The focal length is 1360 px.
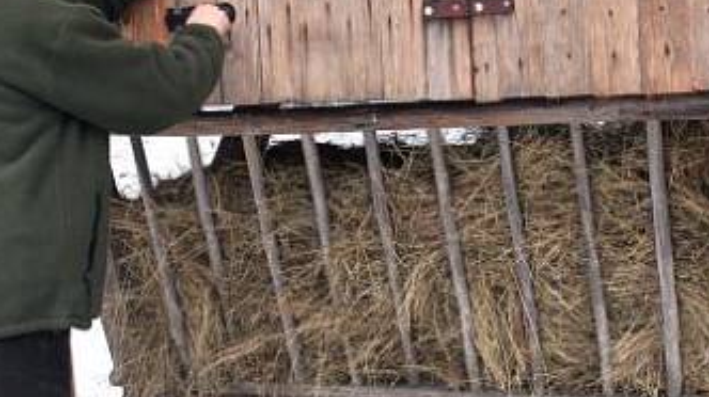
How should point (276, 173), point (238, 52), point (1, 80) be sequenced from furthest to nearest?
point (276, 173) → point (238, 52) → point (1, 80)

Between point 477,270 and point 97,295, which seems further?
point 477,270

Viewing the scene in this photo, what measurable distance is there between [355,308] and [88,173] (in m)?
1.30

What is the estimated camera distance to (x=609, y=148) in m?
4.33

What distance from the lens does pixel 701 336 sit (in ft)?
13.6

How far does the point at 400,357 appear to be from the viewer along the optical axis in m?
4.64

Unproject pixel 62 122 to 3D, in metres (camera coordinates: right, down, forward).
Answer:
(-0.76, -0.20, 3.57)

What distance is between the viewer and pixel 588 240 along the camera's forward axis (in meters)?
4.17

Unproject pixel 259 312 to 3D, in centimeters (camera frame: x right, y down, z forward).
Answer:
(-34, 40, 482)

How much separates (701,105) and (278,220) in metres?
1.63

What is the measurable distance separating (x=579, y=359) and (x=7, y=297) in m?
1.85

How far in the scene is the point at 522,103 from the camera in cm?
397

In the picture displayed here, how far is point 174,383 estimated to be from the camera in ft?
16.6

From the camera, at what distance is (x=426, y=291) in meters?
4.48

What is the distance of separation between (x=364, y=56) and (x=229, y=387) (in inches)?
60.1

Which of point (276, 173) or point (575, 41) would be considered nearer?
point (575, 41)

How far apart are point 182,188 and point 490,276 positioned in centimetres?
132

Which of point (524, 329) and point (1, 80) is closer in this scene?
point (1, 80)

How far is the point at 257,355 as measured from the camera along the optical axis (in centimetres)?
488

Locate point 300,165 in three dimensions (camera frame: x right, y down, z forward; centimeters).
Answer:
(-20, -12, 495)

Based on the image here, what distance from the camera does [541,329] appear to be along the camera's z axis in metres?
4.36

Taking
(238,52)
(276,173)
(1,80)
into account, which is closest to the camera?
(1,80)

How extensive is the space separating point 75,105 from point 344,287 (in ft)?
4.68
